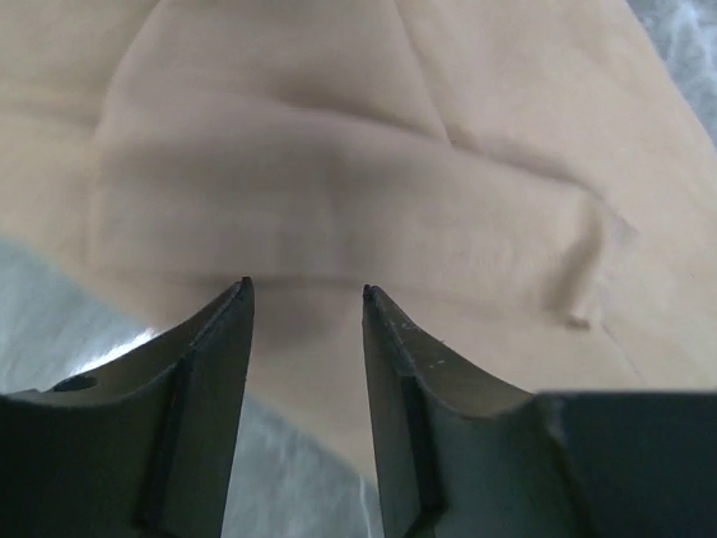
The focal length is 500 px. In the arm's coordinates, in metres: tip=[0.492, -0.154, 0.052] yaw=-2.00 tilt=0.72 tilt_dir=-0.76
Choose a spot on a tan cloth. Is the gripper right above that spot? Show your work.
Tan cloth: pixel (440, 116)
Where the gripper would land: (289, 269)
Offset right in the image ≈ 0.056 m
Offset up in the image ≈ 0.053 m
Image right, in the arm's axes = (cos(yaw), sin(yaw)) = (cos(-2.00), sin(-2.00)) = (-0.416, -0.909)
Image up, in the arm's axes = (-sin(yaw), cos(yaw)) = (0.909, -0.416)
Move = offset right × image right + offset up × image up = 0.056 × (-0.416, -0.909) + 0.053 × (0.909, -0.416) = (0.025, -0.073) m
Goal = tip + move = (0.492, -0.154) + (0.025, -0.073) = (0.517, -0.227) m
Length of the move = √(0.025² + (-0.073)²) = 0.077 m
Lined up (within 0.02 m)? 0.077 ≥ 0.02, so no
